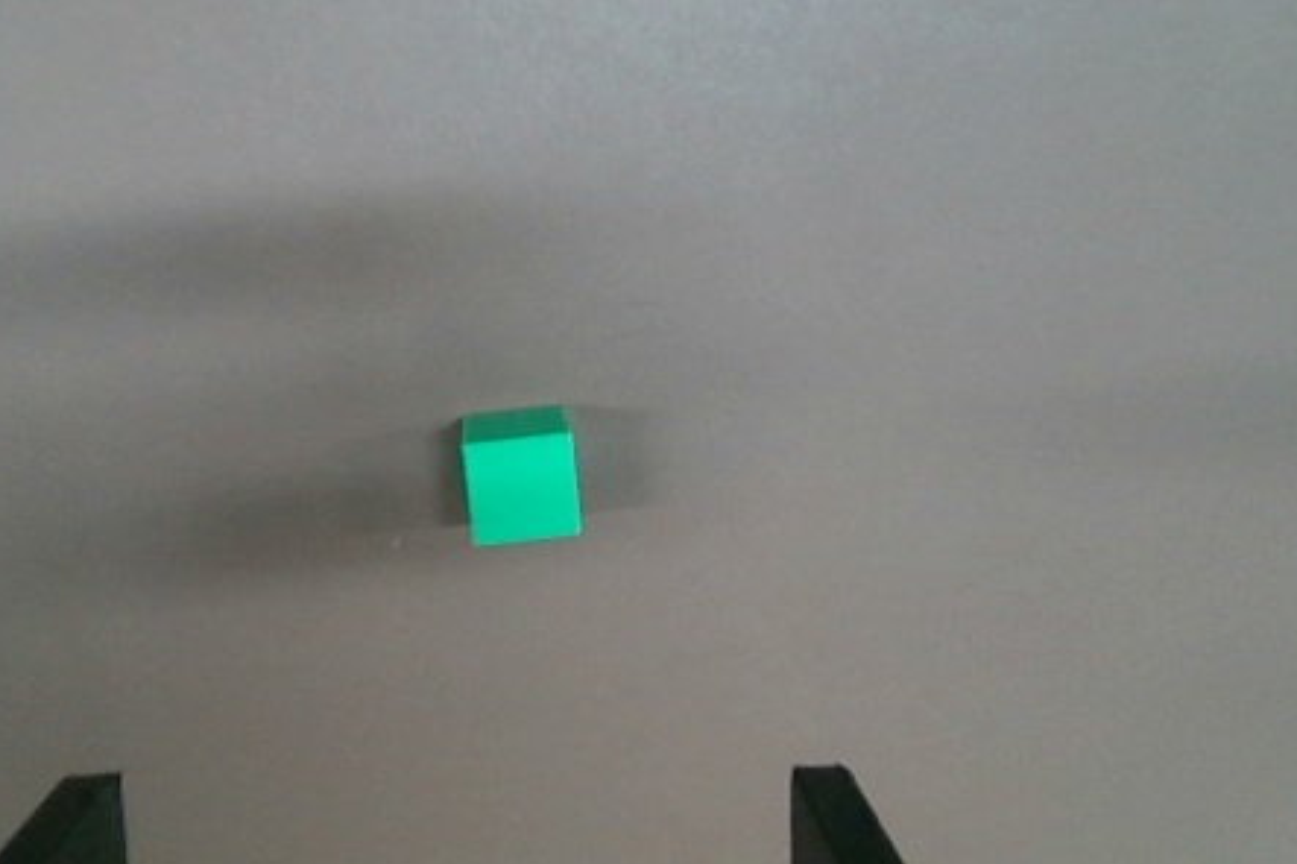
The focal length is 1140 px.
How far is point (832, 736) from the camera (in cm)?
42.5
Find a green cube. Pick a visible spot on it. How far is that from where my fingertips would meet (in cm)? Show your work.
Where the fingertips would meet: at (459, 789), depth ≈ 16.4 cm
Green cube: at (522, 478), depth ≈ 36.6 cm
Ahead = object depth - fingertip depth = 36.6 - 16.4 = 20.2 cm
Right of the fingertips ≈ 0.7 cm
Down from the fingertips ≈ -2.7 cm
Distance = sqrt(ahead^2 + right^2 + down^2) = sqrt(20.2^2 + 0.7^2 + (-2.7)^2) = 20.4 cm
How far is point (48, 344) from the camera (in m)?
0.379
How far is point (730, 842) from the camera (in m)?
0.434
